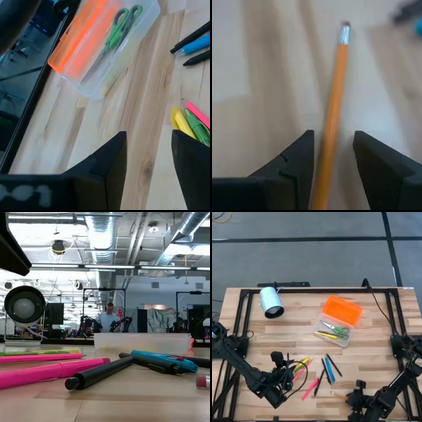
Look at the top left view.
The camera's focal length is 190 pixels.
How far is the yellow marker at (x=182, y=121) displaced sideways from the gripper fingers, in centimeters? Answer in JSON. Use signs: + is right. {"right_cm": 4.8}
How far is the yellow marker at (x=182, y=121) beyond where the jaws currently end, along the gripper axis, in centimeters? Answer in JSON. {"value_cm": 11.0}
